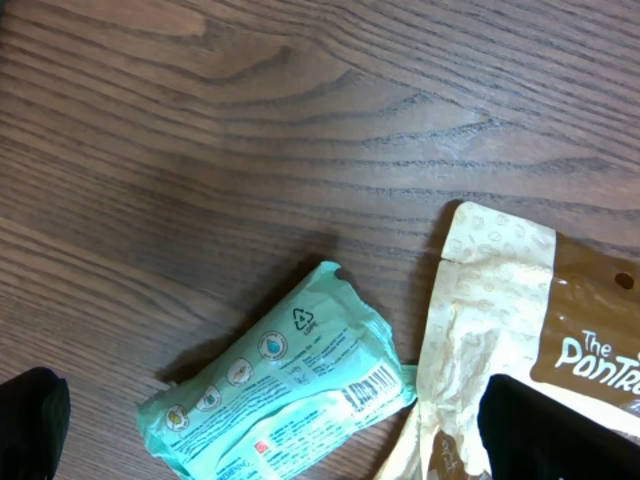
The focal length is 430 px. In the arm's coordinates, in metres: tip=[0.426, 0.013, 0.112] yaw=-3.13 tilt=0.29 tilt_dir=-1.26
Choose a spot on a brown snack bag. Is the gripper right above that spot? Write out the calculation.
Brown snack bag: at (558, 315)
Where the gripper would land: (288, 267)
Error right in the picture ≈ 0.110 m
Error up in the picture ≈ -0.008 m
Picture right, in the arm's axes = (cos(yaw), sin(yaw)) = (cos(-3.13), sin(-3.13)) = (-1.000, -0.012)
Picture up, in the arm's axes = (-sin(yaw), cos(yaw)) = (0.012, -1.000)
Move = error right · picture right + error up · picture up = 0.110 · (-1.000, -0.012) + (-0.008) · (0.012, -1.000) = (-0.110, 0.007) m
Target = tip + move = (0.426, 0.013) + (-0.110, 0.007) = (0.316, 0.020) m
Distance to move = √((-0.110)² + 0.007²) = 0.110 m
Lined up (within 0.02 m)? 0.110 ≥ 0.02, so no
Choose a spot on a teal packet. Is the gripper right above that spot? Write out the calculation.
Teal packet: at (307, 380)
Where the gripper would land: (288, 267)
Error right in the picture ≈ 0.010 m
Error up in the picture ≈ -0.046 m
Picture right, in the arm's axes = (cos(yaw), sin(yaw)) = (cos(-3.13), sin(-3.13)) = (-1.000, -0.012)
Picture up, in the arm's axes = (-sin(yaw), cos(yaw)) = (0.012, -1.000)
Move = error right · picture right + error up · picture up = 0.010 · (-1.000, -0.012) + (-0.046) · (0.012, -1.000) = (-0.011, 0.046) m
Target = tip + move = (0.426, 0.013) + (-0.011, 0.046) = (0.415, 0.059) m
Distance to move = √((-0.011)² + 0.046²) = 0.047 m
Lined up (within 0.02 m)? 0.047 ≥ 0.02, so no
